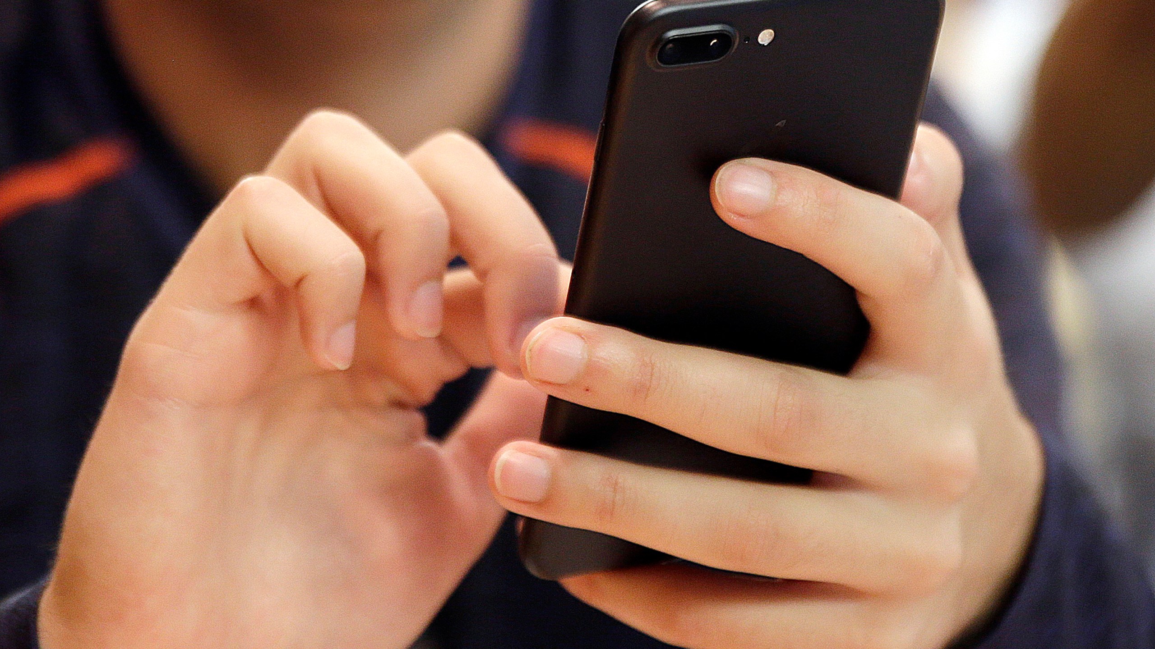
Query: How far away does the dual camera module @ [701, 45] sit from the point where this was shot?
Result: 28.7 centimeters
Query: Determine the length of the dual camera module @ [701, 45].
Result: 2.9 centimeters
